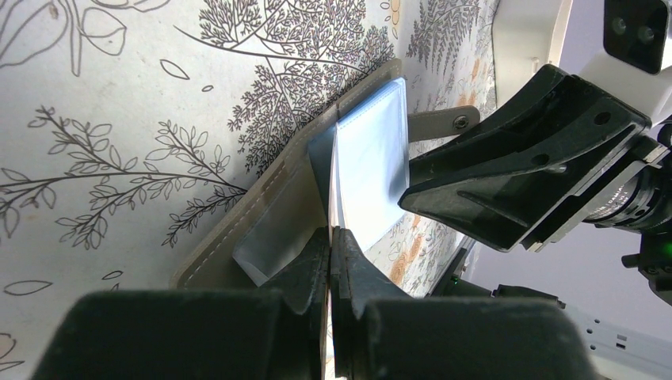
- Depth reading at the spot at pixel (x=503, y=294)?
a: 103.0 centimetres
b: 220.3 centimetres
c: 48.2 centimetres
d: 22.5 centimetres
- c: 48.2 centimetres
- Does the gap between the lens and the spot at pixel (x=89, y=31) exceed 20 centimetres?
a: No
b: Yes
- a: No
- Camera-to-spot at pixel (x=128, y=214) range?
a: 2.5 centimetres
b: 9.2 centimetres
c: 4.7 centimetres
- b: 9.2 centimetres
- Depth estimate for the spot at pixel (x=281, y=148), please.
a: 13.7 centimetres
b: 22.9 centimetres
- a: 13.7 centimetres
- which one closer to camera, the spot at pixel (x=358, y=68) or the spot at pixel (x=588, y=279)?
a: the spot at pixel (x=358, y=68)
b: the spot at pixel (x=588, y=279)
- a: the spot at pixel (x=358, y=68)
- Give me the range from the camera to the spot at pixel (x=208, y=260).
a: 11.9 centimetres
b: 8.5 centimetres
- a: 11.9 centimetres
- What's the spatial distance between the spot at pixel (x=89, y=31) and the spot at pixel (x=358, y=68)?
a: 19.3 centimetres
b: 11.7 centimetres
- b: 11.7 centimetres
